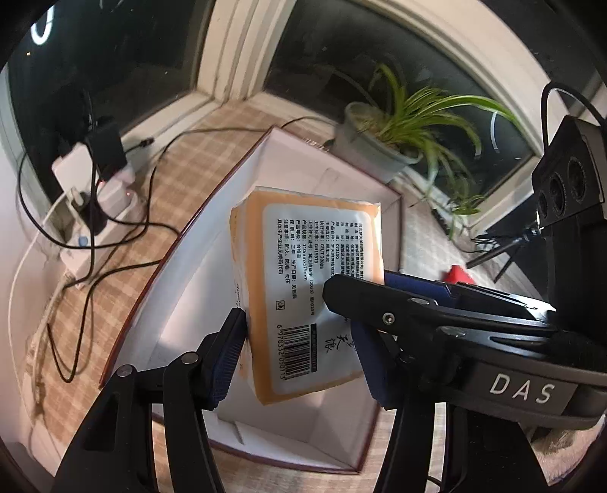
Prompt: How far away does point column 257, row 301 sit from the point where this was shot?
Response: 9.8 cm

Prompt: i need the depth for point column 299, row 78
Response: 40.3 cm

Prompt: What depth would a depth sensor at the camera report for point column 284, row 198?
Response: 10.4 cm

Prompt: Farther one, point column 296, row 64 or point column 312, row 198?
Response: Point column 296, row 64

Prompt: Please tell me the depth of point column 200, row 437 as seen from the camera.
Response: 4.2 cm

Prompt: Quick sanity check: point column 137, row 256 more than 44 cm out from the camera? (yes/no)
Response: No

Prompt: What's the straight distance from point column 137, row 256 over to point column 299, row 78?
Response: 46.0 cm

